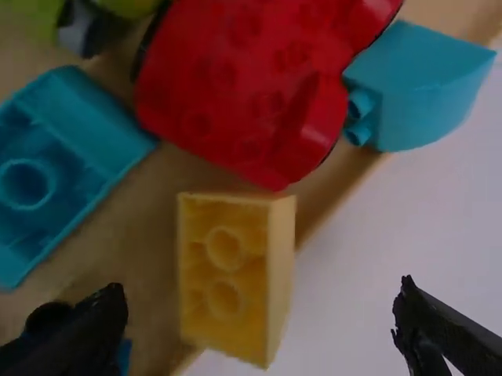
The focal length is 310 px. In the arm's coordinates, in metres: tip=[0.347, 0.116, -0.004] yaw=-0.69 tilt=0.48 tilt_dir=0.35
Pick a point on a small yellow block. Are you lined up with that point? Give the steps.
Small yellow block: pixel (228, 277)
Going straight down, the gripper lands at: (259, 301)
Error right in the image ≈ -0.010 m
Error up in the image ≈ 0.010 m
Image right, in the arm's axes = (cos(yaw), sin(yaw)) = (cos(-0.69), sin(-0.69)) = (0.771, -0.637)
Image up, in the arm's axes = (-sin(yaw), cos(yaw)) = (0.637, 0.771)
Move = error right * image right + error up * image up = -0.010 * (0.771, -0.637) + 0.010 * (0.637, 0.771) = (-0.001, 0.014) m
Goal = tip + move = (0.347, 0.116) + (-0.001, 0.014) = (0.346, 0.130) m
Distance to move = sqrt((-0.001)^2 + 0.014^2) = 0.014 m
Lined up (within 0.02 m)? 0.014 < 0.02, so yes
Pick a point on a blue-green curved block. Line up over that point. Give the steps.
Blue-green curved block: pixel (431, 87)
Going straight down, the gripper lands at: (259, 301)
Error right in the image ≈ 0.047 m
Error up in the image ≈ 0.065 m
Image right, in the arm's axes = (cos(yaw), sin(yaw)) = (cos(-0.69), sin(-0.69)) = (0.771, -0.637)
Image up, in the arm's axes = (-sin(yaw), cos(yaw)) = (0.637, 0.771)
Move = error right * image right + error up * image up = 0.047 * (0.771, -0.637) + 0.065 * (0.637, 0.771) = (0.078, 0.020) m
Goal = tip + move = (0.347, 0.116) + (0.078, 0.020) = (0.425, 0.136) m
Distance to move = sqrt(0.078^2 + 0.020^2) = 0.081 m
Lined up before the move (within 0.02 m)? 0.081 >= 0.02, so no
